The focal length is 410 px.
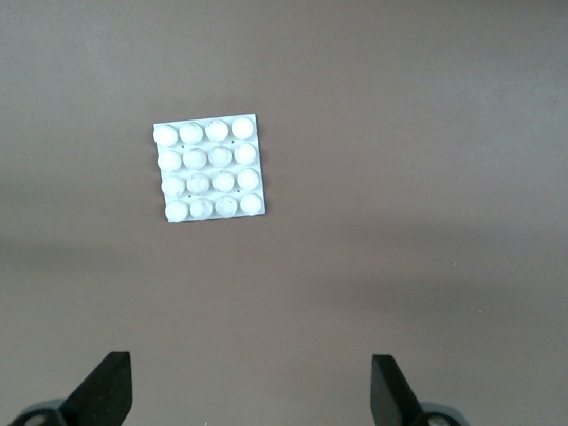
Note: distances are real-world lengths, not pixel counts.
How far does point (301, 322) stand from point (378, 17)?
405 millimetres

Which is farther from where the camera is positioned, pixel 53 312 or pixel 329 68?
pixel 53 312

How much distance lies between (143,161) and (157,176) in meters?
0.025

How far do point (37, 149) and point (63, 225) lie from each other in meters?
0.103

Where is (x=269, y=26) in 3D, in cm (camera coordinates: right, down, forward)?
(-1.8, -22.4, 49.1)

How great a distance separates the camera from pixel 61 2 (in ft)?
1.584

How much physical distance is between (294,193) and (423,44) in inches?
9.48

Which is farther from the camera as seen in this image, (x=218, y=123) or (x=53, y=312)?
(x=53, y=312)

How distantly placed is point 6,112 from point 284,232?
381 millimetres

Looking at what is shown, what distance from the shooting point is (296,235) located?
54.3 centimetres

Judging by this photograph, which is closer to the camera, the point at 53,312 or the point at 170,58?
the point at 170,58

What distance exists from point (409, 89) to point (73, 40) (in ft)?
1.363

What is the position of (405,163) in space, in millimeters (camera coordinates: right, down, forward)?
(155, -64, 524)

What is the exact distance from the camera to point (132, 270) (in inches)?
21.68

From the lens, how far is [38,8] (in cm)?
48.4

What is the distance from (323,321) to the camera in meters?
0.567

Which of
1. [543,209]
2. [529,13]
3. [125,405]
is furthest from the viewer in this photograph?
[543,209]

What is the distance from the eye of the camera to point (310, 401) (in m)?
0.592

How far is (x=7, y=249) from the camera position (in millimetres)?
543

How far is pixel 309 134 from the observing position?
51.7 centimetres

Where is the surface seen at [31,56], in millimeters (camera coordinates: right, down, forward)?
(-309, -192, 495)

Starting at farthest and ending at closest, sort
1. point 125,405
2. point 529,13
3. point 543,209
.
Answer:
point 543,209, point 529,13, point 125,405

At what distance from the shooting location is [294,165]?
0.525 meters
